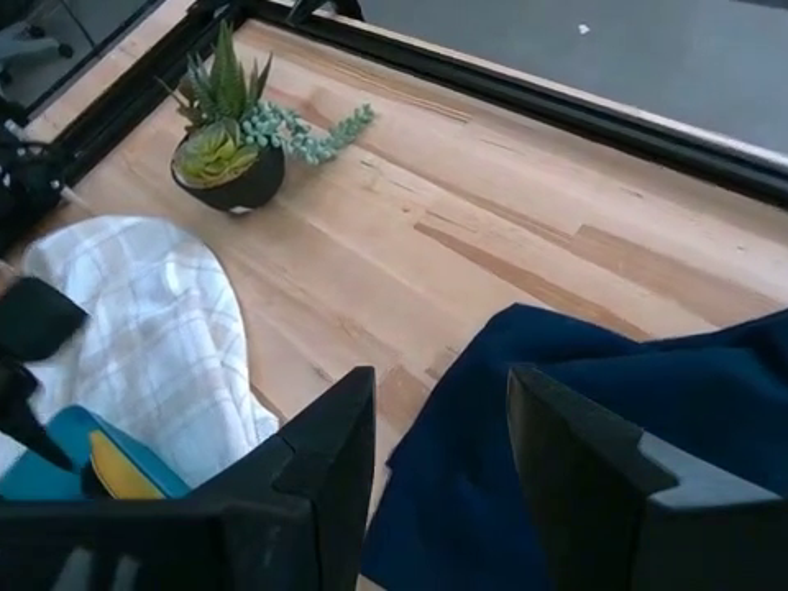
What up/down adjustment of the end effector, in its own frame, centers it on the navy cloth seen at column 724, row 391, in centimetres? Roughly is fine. It's 9 centimetres down in the gripper's frame.
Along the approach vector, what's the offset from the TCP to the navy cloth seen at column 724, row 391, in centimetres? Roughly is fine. About 16 centimetres.
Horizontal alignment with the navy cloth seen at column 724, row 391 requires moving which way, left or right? My answer: right.
